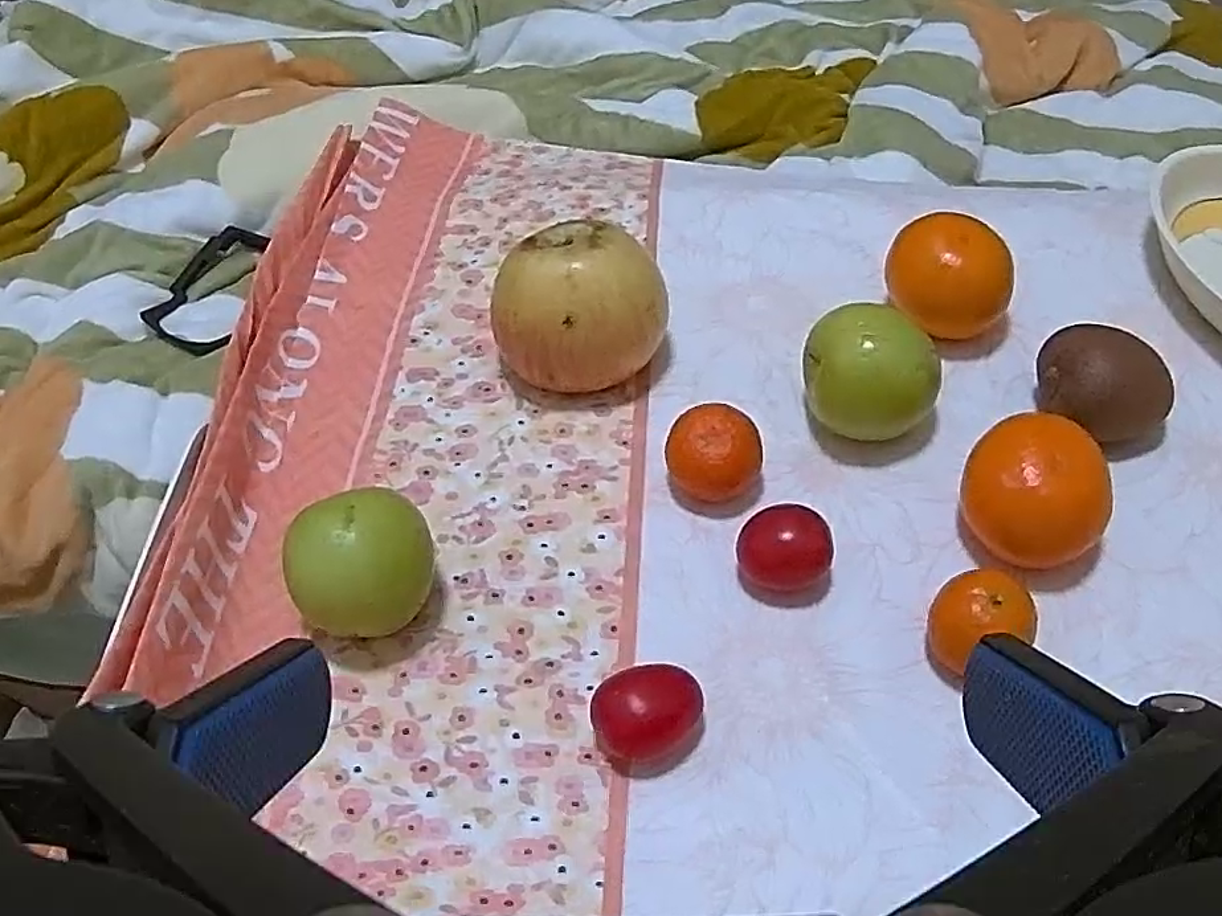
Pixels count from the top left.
1. Which object is smaller, the red cherry tomato at column 649, row 710 or the green apple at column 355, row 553, in terms of real physical size?
The red cherry tomato.
2. If the brown kiwi were picked up and set down at the green apple, which way would it have moved across the image: left or right?
Left.
3. In the picture, does the path from the green apple to the brown kiwi go down or up?
Up.
4. Consider the red cherry tomato at column 649, row 710. Is the brown kiwi to its right or its left in the image?
Right.
5. On screen, must the red cherry tomato at column 649, row 710 move down or up to reach the green apple?
Up.
